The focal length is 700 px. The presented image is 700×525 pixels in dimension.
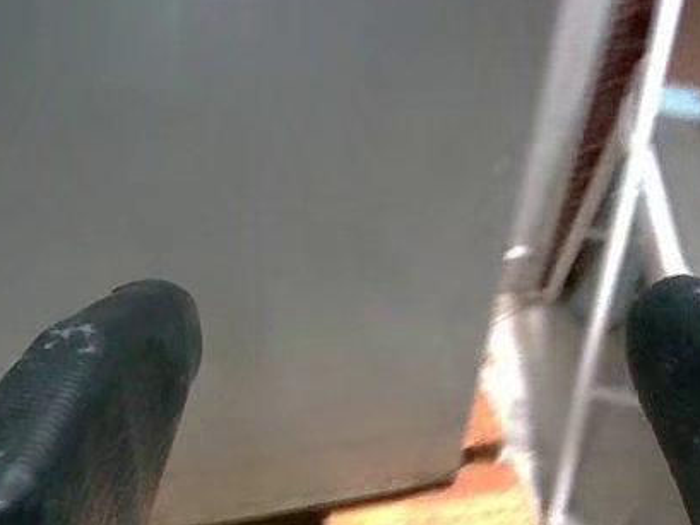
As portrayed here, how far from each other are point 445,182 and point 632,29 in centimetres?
58.0

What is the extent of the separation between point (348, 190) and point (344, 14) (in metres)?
0.106

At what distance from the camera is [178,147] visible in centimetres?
36.9

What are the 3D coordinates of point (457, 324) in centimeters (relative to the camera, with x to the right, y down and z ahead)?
(8.0, 4.7, 51.8)

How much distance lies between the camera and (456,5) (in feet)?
1.136

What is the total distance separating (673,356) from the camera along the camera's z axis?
0.087 meters

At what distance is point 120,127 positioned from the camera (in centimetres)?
35.4

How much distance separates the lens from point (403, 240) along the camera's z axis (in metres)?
0.447

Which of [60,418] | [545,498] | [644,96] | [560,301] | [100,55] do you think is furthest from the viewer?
[560,301]

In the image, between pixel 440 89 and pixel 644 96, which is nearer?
pixel 440 89

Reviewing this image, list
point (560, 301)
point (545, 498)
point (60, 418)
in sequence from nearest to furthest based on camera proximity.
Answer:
point (60, 418), point (545, 498), point (560, 301)

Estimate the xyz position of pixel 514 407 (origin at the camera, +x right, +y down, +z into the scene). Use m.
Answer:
(0.241, 0.214, 1.011)

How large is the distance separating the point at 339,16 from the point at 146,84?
99 mm

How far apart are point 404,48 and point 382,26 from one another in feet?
0.058

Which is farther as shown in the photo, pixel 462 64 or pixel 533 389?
pixel 533 389

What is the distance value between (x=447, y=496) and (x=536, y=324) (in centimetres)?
49.4

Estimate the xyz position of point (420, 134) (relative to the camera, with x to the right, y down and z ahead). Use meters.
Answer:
(0.040, -0.072, 0.395)

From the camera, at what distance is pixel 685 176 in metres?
0.739

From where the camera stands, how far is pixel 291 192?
0.404 meters

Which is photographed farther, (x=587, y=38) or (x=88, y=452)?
(x=587, y=38)

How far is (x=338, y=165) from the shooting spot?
0.397m

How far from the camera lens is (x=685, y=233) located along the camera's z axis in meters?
0.671

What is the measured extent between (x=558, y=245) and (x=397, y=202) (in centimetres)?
73.9
